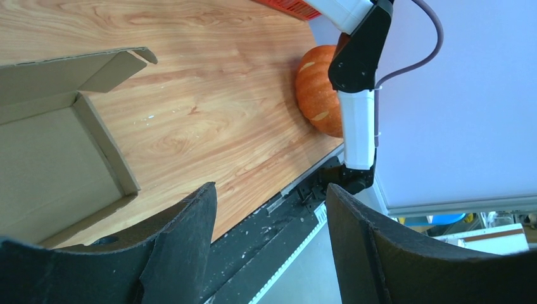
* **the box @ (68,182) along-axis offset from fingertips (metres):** 0.089
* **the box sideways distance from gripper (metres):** 0.234 to the left
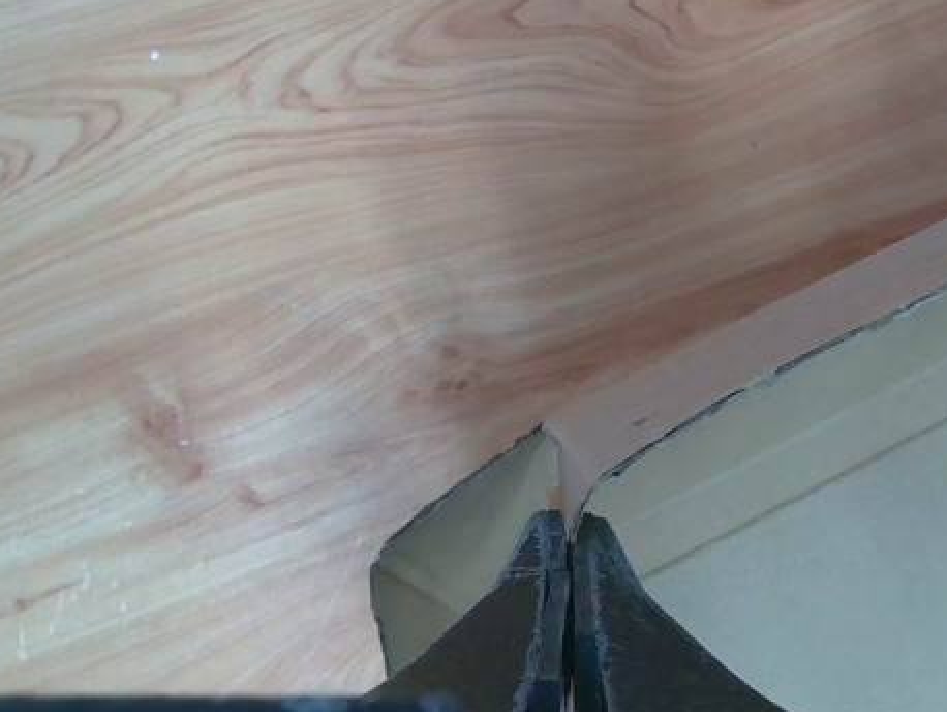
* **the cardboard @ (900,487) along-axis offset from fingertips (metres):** 0.096
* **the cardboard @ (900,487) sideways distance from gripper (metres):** 0.111 to the right
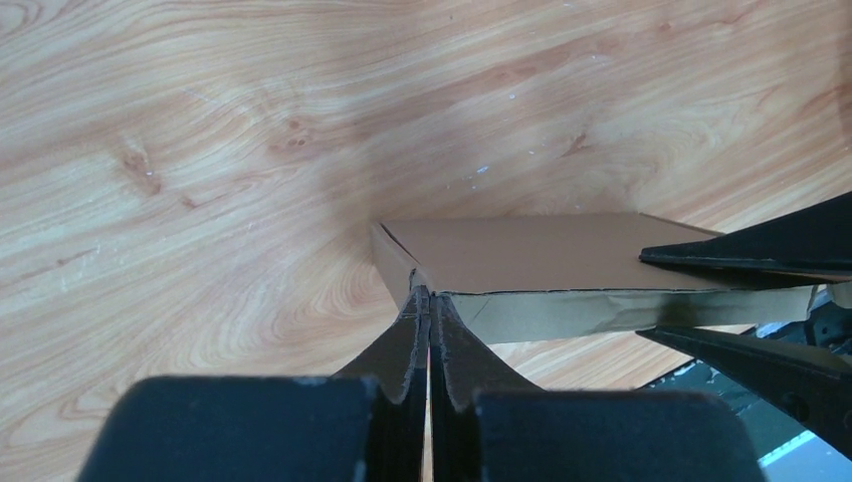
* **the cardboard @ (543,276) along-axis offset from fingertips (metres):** 0.020
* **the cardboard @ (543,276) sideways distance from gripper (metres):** 0.045 to the right
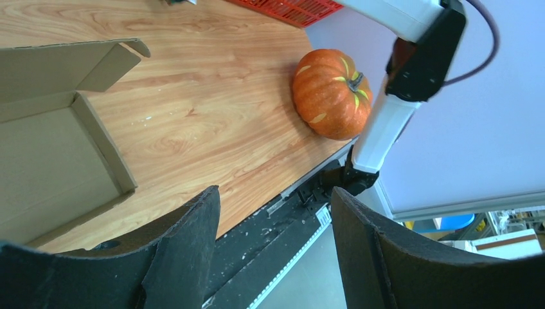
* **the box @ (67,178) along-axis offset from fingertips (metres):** 0.101
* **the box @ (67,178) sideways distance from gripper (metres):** 0.244 to the left
